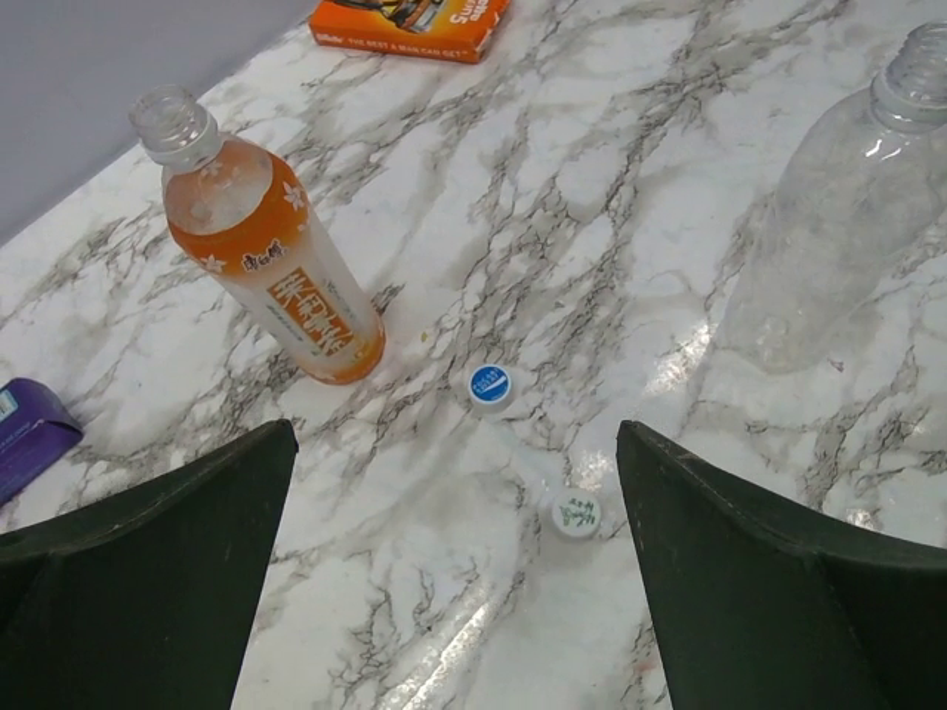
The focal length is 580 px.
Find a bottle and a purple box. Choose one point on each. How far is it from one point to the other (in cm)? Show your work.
Bottle: at (241, 218), depth ≈ 25.5 cm
Purple box: at (37, 428), depth ≈ 39.0 cm
Gap in the image plane ≈ 22.3 cm
Depth gap = 39.0 - 25.5 = 13.5 cm
Distance = √(gap in the image plane² + depth gap²) = √(22.3² + 13.5²) = 26.1 cm
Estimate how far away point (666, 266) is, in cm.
41.4
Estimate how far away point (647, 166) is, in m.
0.45
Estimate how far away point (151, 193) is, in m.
0.52
